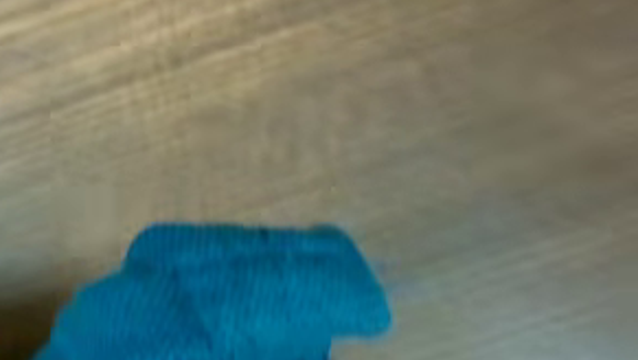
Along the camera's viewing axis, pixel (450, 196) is 20.1 cm out.
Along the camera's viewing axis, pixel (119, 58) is 19.1 cm out.
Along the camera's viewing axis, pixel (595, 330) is 20.4 cm out.
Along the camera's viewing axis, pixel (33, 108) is 18.6 cm out.
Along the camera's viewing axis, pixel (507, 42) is 20.7 cm out.
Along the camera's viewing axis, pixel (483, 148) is 20.4 cm out.
